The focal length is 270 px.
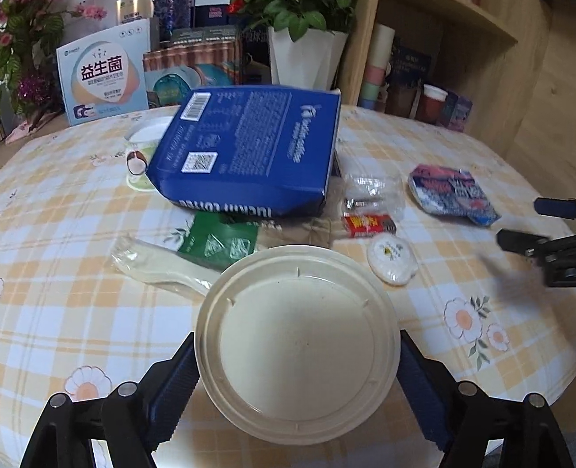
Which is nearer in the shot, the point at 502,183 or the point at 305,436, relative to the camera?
the point at 305,436

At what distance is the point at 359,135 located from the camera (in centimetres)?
40.6

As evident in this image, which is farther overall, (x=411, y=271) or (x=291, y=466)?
(x=411, y=271)

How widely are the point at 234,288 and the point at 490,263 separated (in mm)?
254

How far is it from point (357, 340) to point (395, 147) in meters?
0.362

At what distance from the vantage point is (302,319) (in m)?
0.121

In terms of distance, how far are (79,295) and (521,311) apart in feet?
1.251

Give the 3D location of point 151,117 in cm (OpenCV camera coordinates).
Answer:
(-24.5, -21.6, 41.8)

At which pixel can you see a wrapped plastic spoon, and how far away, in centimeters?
[157, 267], 16.7 centimeters

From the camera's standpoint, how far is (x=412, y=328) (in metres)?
0.165

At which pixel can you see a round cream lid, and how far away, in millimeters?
[298,347], 113 millimeters

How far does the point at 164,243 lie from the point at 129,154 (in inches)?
4.37

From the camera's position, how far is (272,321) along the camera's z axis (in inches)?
4.74

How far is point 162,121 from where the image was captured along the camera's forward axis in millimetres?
260

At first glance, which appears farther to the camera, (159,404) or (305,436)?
(305,436)

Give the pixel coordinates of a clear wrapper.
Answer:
(371, 190)

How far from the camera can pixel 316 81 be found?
0.513m

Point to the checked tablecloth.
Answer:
(55,249)

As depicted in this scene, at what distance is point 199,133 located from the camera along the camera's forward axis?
0.727ft

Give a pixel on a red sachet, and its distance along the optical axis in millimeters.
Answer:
(369, 225), 224 millimeters

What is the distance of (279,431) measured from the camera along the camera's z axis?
8.7cm

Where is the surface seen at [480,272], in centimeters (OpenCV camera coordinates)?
(18.4, 3.3, 21.1)

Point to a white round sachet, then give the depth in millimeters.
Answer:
(391,254), 195 millimeters
